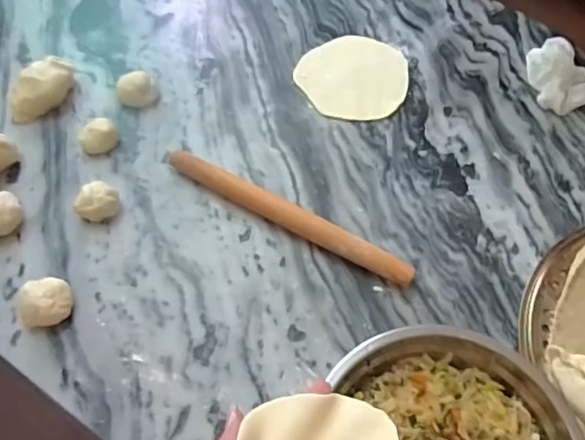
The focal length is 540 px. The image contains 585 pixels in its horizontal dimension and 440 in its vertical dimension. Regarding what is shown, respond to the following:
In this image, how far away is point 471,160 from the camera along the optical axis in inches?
23.27

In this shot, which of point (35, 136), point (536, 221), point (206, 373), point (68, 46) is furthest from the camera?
point (68, 46)

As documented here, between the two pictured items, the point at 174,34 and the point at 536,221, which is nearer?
the point at 536,221

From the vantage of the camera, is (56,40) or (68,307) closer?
(68,307)

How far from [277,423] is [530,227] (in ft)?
1.15

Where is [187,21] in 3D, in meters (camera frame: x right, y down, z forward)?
(-0.137, -0.258, 0.698)

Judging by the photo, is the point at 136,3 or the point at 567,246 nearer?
the point at 567,246

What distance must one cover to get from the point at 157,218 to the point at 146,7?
31.8 centimetres

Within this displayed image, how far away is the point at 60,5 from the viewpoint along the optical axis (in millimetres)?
741

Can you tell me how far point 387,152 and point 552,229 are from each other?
0.19 meters

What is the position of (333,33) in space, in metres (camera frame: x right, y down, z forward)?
(0.051, -0.235, 0.679)

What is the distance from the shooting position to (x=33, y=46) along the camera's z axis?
0.70m

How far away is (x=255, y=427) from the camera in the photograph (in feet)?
1.13

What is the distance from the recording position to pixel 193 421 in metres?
0.48

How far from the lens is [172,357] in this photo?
506 mm

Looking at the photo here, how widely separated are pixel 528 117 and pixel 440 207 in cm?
16.2

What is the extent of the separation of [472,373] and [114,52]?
0.56 m

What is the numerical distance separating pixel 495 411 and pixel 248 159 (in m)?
0.35

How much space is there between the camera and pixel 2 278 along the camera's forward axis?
55.2cm

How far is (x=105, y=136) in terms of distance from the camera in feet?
1.98

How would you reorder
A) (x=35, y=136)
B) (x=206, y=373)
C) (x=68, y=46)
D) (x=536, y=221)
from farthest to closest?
(x=68, y=46), (x=35, y=136), (x=536, y=221), (x=206, y=373)

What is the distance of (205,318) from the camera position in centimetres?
52.1

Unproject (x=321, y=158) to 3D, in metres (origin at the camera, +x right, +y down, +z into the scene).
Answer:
(0.032, -0.068, 0.595)
